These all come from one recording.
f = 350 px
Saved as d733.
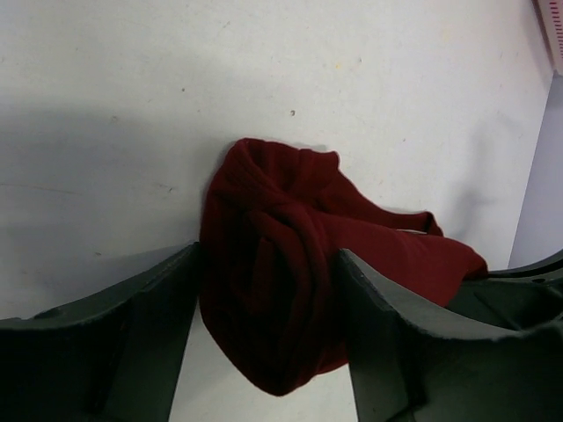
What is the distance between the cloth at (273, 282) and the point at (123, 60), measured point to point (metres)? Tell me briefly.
~0.097m
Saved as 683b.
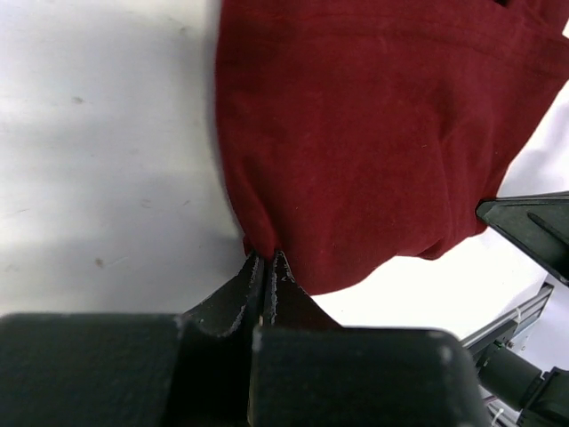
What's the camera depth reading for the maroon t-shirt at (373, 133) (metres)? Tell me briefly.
0.162m from the camera.
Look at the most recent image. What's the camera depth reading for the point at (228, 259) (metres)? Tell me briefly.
Around 0.146m.
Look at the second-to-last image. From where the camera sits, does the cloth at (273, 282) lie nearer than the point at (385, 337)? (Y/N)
N.
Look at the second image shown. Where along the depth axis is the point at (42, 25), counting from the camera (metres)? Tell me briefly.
Roughly 0.082m.
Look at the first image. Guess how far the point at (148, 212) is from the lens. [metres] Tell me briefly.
Roughly 0.136m from the viewpoint.
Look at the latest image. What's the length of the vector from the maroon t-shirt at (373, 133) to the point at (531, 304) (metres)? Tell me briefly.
About 0.607m apart.
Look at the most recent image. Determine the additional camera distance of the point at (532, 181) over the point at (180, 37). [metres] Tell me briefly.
Around 0.245m, I think.
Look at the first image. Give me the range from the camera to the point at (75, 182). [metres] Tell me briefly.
It's roughly 0.116m from the lens.
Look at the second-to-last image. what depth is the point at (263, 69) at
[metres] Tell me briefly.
Roughly 0.160m.
